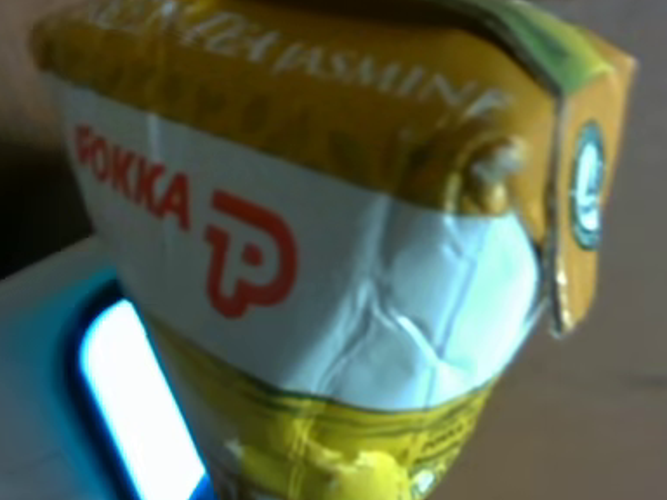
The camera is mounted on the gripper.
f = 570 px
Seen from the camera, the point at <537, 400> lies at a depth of 10 inches.
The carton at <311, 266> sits 2 inches from the camera.
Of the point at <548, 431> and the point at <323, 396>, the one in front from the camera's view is the point at <323, 396>.
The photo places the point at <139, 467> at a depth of 5 inches.
